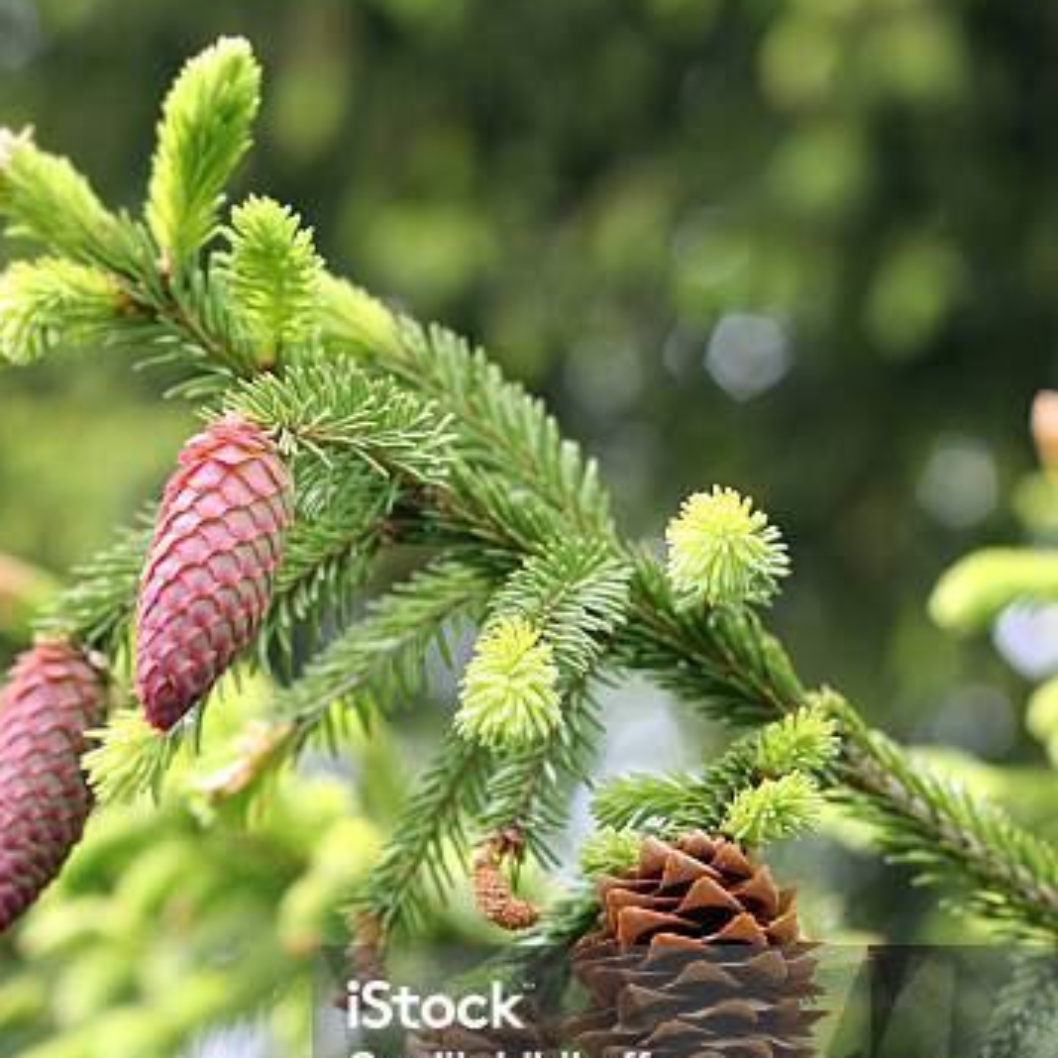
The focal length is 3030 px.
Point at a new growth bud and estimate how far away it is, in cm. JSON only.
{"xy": [509, 687], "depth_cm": 60.4}
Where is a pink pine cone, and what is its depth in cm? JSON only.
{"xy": [209, 566], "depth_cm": 60.6}
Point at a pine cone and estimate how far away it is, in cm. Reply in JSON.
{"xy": [699, 1047], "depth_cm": 62.3}
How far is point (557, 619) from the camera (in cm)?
63.6
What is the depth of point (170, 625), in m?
0.60
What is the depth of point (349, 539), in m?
0.69
